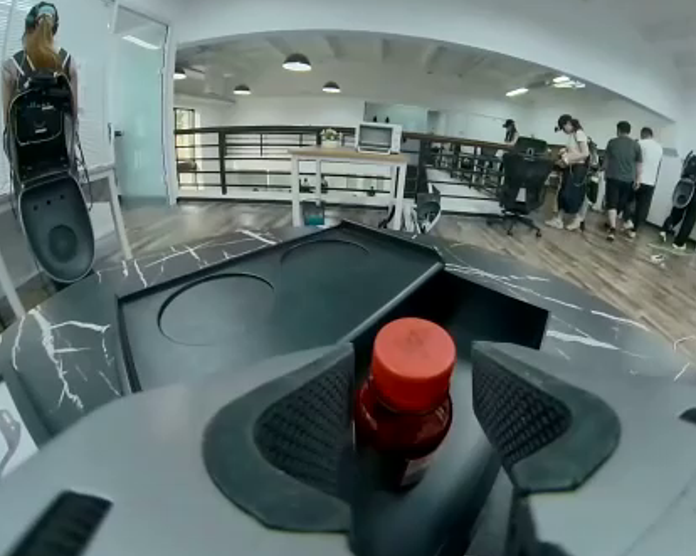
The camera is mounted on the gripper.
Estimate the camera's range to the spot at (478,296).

0.21 m

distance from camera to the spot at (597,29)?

1.28 m

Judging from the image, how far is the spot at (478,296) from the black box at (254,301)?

0.18 m

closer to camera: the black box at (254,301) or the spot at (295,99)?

the black box at (254,301)

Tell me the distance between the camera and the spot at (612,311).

0.23 m

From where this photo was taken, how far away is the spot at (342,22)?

1.99 m

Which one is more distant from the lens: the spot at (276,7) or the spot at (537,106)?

the spot at (537,106)

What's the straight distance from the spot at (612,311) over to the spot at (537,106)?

5.94 m

